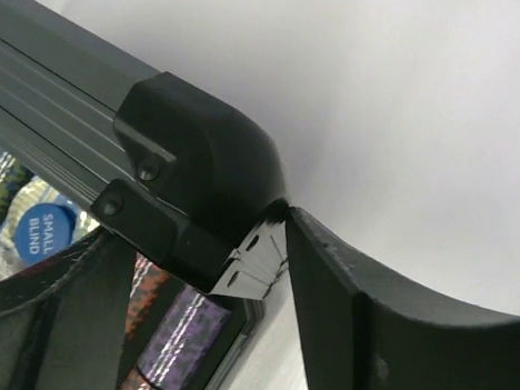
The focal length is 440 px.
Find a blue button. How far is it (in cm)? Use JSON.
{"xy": [43, 230], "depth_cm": 32.6}
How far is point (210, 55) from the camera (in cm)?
40.2
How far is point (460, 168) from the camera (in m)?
0.327
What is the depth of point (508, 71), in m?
0.333
